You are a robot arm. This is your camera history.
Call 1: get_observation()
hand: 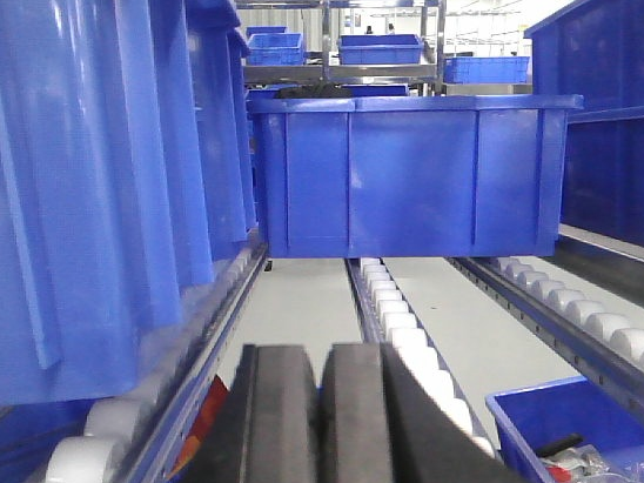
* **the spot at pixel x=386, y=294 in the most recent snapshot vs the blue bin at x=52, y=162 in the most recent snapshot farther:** the spot at pixel x=386, y=294 in the most recent snapshot
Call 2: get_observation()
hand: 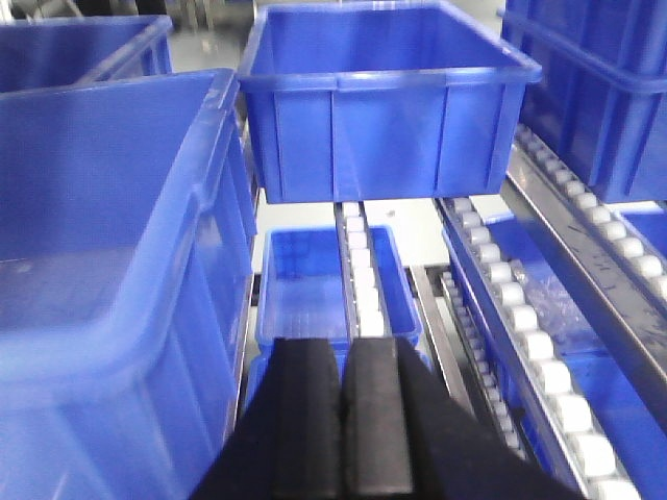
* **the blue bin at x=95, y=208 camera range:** 20.3 inches
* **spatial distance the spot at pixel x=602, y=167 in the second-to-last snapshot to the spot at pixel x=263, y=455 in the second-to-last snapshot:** 28.5 inches
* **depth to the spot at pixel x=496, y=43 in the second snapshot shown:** 26.2 inches
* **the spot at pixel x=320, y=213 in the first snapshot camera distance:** 24.2 inches
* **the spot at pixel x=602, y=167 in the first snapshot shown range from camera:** 27.9 inches
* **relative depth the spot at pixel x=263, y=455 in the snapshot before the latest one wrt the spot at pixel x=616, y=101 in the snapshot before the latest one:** -23.2 inches
